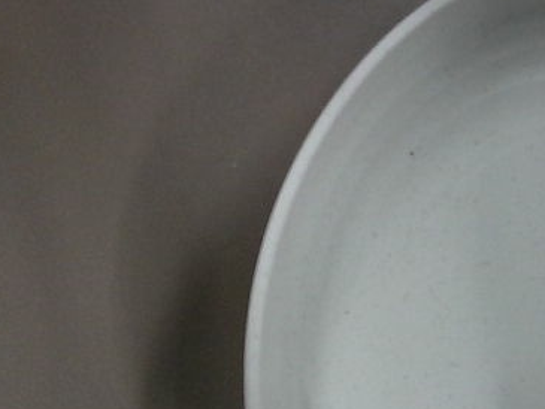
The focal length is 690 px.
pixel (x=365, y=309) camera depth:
17.2 cm
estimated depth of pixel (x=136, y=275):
16.4 cm
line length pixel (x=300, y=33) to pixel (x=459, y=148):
5.0 cm
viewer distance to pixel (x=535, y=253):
18.1 cm
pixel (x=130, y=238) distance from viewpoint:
16.4 cm
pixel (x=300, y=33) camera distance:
17.5 cm
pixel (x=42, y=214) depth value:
16.1 cm
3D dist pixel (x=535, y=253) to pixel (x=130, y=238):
10.4 cm
